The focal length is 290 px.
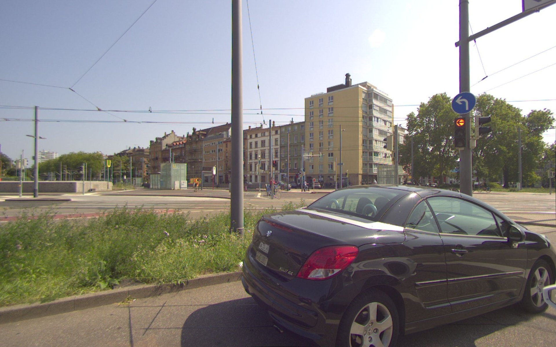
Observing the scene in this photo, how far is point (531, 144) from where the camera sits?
59814mm

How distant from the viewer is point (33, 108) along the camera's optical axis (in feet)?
75.6

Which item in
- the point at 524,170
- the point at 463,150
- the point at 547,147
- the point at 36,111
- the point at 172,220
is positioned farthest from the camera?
the point at 524,170

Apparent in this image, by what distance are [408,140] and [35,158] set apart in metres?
63.4

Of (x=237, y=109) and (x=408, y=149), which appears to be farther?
(x=408, y=149)

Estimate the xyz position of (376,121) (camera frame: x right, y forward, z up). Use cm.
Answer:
(2372, 6989, 1283)

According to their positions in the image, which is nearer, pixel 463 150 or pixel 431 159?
pixel 463 150

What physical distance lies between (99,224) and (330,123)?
67977mm

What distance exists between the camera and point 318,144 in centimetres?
7251

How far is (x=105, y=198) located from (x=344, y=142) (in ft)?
179

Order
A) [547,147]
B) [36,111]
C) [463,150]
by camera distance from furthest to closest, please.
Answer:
[547,147] → [463,150] → [36,111]

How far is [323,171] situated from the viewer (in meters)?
71.2

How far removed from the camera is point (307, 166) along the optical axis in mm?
74746

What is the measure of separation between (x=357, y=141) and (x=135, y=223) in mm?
63409

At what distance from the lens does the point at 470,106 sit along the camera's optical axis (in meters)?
8.00

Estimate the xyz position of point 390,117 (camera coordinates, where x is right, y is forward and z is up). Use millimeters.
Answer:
(30838, 79603, 15687)

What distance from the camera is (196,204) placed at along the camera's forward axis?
16.8 m

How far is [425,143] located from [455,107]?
62.3m

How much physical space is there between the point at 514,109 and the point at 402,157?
30140 mm

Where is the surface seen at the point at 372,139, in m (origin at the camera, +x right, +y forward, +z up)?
(22.26, 68.42, 8.38)

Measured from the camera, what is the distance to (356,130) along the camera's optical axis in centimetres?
6534

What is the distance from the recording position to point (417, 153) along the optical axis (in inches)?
2341

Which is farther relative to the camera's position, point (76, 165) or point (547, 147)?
point (547, 147)
